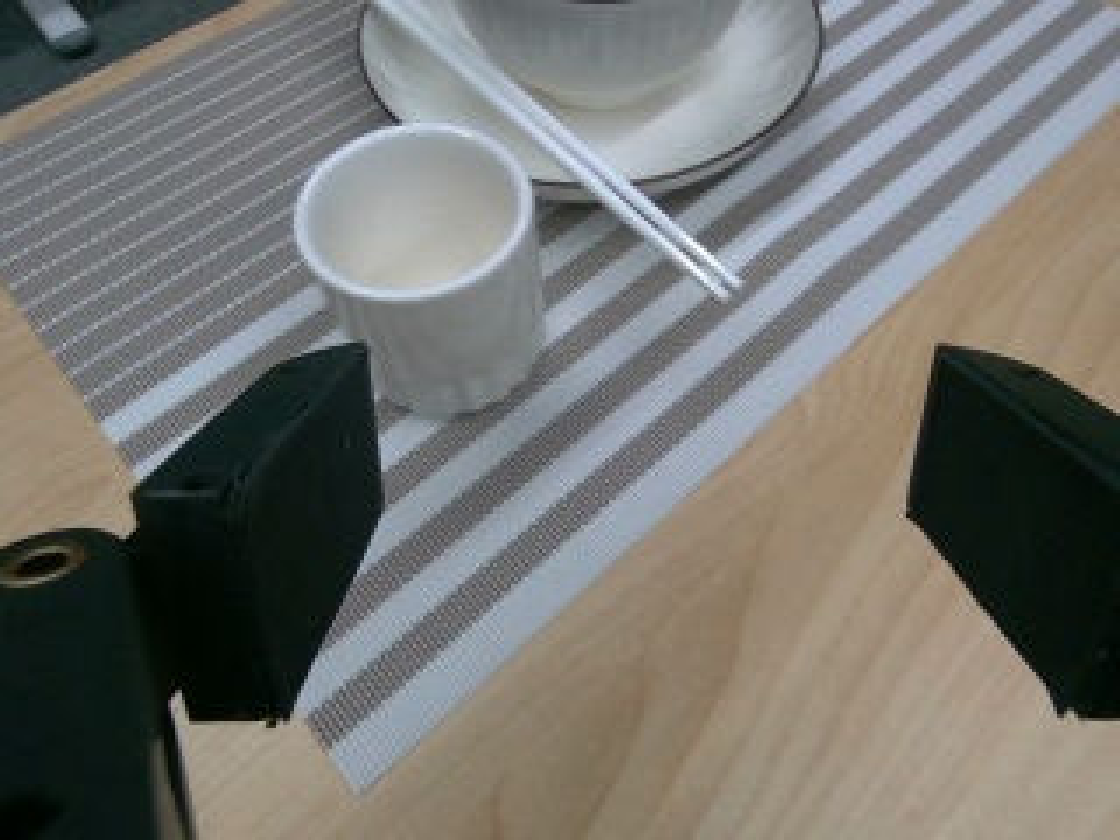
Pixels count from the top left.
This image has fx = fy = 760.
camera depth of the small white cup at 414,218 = 238 mm
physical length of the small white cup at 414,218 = 85 mm
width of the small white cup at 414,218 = 59 mm
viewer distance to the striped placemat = 297 mm
